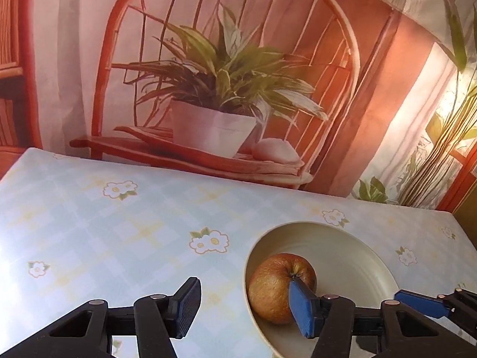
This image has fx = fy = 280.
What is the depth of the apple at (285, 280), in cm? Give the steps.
Real size ≈ 6.4 cm
Edge pixels: (258, 315), (303, 258)
Size in pixels = sqrt((303 - 258)^2 + (315 - 258)^2) = 73 px
Distance from the camera = focal length * real size / size in pixels = 280 * 6.4 / 73 = 24.5 cm
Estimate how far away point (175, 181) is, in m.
0.374
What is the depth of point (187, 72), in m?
0.369
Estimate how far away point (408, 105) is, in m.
0.428
